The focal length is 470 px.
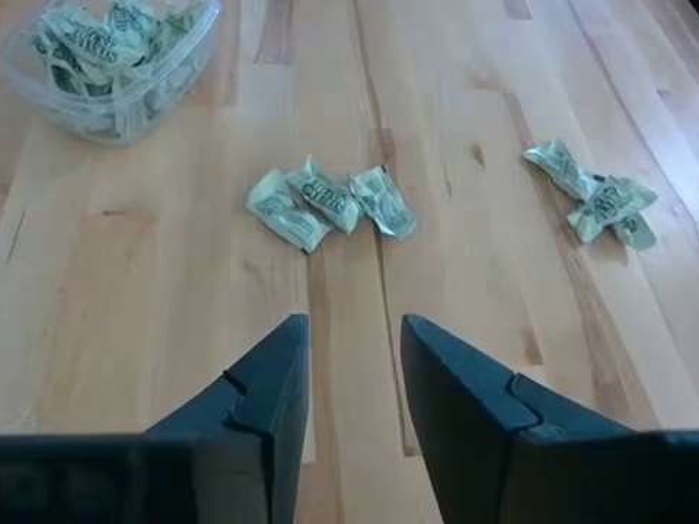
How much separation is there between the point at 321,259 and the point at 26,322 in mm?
161

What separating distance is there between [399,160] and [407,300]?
0.346ft

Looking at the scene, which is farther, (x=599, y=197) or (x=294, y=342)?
(x=599, y=197)

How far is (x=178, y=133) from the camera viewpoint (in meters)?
0.311

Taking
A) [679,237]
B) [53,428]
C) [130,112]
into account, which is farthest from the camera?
[679,237]

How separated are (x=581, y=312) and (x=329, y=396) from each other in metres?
0.162

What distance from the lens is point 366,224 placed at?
29.9cm

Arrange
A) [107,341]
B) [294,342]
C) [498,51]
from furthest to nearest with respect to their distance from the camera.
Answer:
[498,51]
[107,341]
[294,342]

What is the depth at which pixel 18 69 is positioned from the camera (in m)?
0.266

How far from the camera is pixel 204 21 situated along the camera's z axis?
0.995ft

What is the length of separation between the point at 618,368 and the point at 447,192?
14.5 cm

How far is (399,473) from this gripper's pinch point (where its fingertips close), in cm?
14.9

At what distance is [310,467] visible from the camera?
0.225 m

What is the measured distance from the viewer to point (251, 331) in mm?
254

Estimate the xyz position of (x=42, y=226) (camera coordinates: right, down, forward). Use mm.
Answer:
(-178, -21, 263)

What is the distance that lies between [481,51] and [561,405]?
0.397 metres

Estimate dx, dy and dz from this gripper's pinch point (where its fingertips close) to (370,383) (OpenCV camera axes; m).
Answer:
(0.007, 0.046, 0.141)

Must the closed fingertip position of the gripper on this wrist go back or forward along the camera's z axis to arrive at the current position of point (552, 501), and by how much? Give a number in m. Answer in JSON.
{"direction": "back", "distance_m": 0.054}

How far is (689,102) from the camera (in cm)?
41.3

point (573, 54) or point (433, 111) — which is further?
point (573, 54)

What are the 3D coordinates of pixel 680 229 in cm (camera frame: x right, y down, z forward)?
(22.7, -2.3, 33.9)

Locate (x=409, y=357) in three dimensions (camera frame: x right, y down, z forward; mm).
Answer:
(13, 21, 105)

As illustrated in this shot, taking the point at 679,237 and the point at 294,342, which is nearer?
the point at 294,342

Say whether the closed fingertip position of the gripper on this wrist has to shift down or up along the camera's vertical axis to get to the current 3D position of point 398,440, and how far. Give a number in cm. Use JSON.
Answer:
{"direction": "down", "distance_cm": 7.1}

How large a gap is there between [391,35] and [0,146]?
301mm

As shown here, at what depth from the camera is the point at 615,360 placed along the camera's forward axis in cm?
28.1

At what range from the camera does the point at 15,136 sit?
0.289 m
